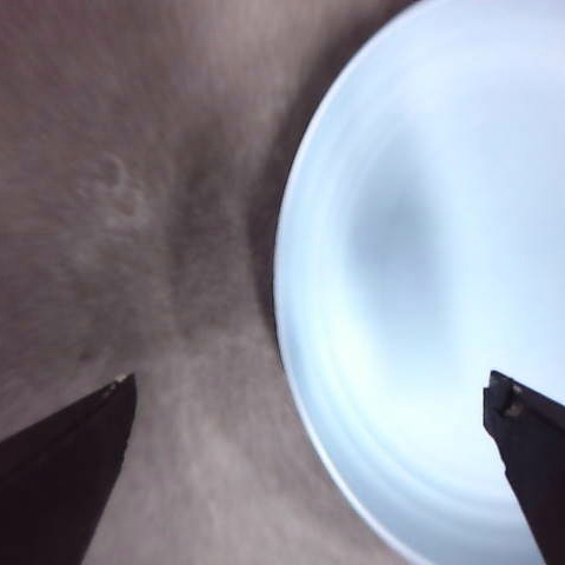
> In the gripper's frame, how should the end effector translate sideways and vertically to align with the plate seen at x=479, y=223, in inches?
You'd move 2.4 in right and 1.0 in up.
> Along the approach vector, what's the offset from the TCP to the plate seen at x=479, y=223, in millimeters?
Still 74 mm.
